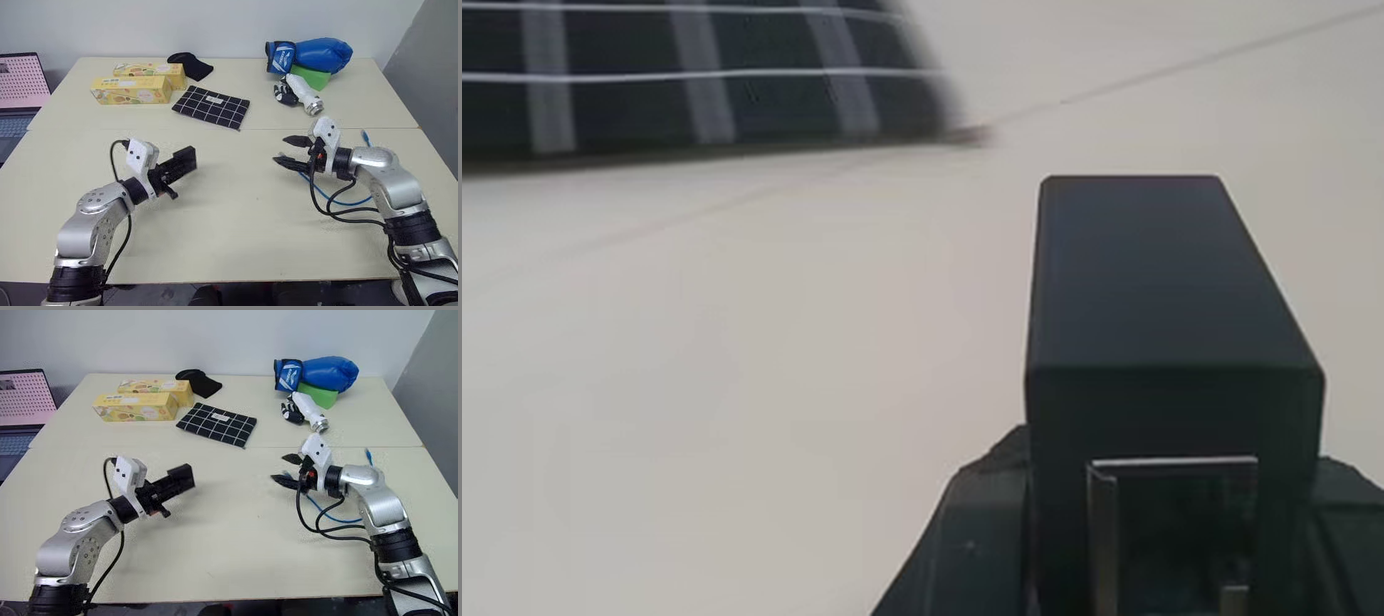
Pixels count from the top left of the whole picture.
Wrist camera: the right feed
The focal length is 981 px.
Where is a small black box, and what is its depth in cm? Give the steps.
Position in the image: (1165, 533)
Opposite edges: (1034, 558), (1296, 554)
Size in the image = √((1296 − 1034)² + (558 − 554)²) = 262 px
Real size ≈ 1.9 cm
Distance from the camera = focal length × real size ÷ size in the image = 981 × 1.9 ÷ 262 = 7.1 cm
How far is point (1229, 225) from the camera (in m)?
0.093
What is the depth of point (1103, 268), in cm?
8.3
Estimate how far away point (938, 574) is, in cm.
7.0
